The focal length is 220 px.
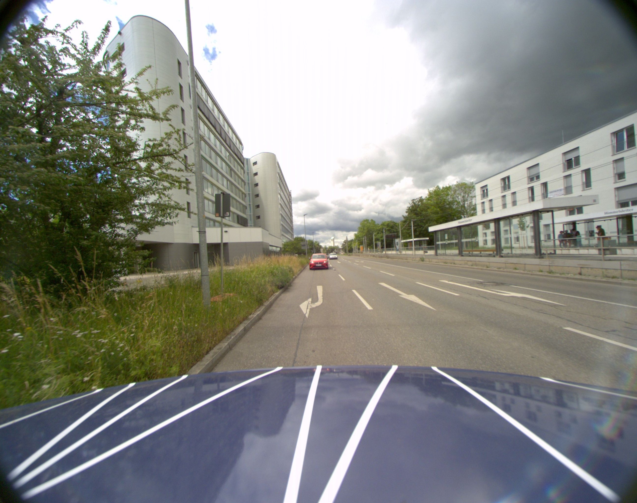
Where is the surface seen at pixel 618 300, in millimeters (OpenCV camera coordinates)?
(7885, 1228, 5912)

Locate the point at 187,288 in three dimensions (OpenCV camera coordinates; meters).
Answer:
(-3.82, 1.00, 6.46)

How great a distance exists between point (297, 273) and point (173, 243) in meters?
21.7

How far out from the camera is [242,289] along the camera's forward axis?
23.6 feet

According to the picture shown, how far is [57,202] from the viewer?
3.97 m

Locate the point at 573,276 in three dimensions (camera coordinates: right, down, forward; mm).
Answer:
(10394, 907, 9154)

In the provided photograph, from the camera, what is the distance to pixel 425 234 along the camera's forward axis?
55728 millimetres

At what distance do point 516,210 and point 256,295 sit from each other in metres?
13.6

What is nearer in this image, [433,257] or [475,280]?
[475,280]

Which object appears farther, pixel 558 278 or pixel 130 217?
pixel 558 278

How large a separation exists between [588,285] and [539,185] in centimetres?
3510

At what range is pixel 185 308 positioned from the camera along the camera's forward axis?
188 inches

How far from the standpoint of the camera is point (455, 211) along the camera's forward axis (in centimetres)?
5752

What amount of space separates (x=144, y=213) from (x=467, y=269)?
650 inches

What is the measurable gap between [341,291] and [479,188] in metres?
49.9

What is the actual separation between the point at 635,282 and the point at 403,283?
7143 millimetres

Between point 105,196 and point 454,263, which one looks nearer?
point 105,196

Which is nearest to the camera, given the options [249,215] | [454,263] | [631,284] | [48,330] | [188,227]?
[48,330]

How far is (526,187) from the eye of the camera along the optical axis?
34.7m

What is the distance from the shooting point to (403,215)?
54245 millimetres

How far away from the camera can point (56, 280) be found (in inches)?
167

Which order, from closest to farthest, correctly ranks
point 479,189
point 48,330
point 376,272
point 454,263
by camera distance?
1. point 48,330
2. point 376,272
3. point 454,263
4. point 479,189

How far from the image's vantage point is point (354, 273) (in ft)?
48.2
